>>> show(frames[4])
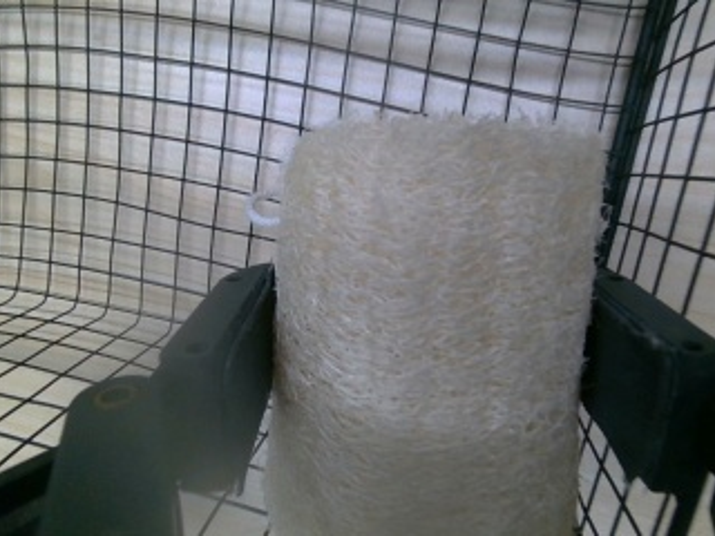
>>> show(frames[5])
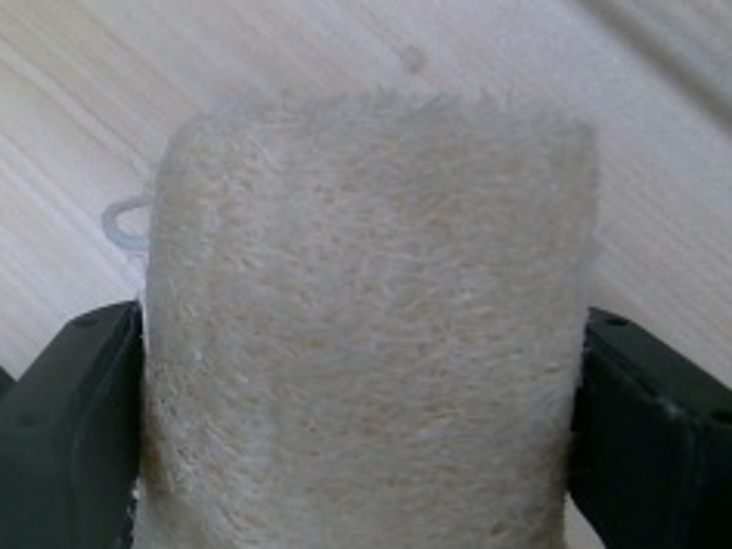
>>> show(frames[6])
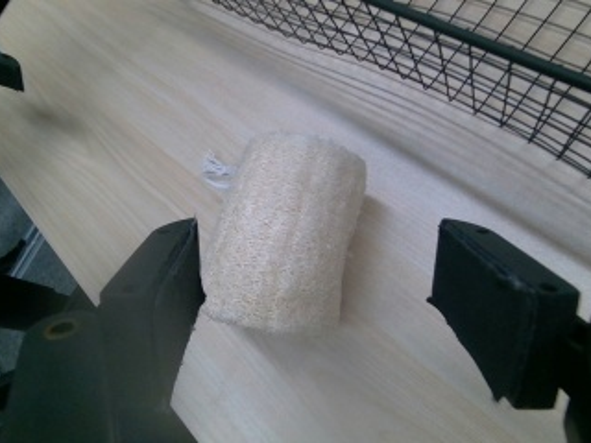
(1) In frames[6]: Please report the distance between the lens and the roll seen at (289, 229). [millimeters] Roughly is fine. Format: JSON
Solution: {"estimate_mm": 152}
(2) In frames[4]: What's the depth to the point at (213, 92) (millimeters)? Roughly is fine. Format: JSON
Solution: {"estimate_mm": 161}
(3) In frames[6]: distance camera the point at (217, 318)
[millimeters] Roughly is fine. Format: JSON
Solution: {"estimate_mm": 150}
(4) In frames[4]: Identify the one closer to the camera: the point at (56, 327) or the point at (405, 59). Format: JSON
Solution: {"estimate": "point at (405, 59)"}
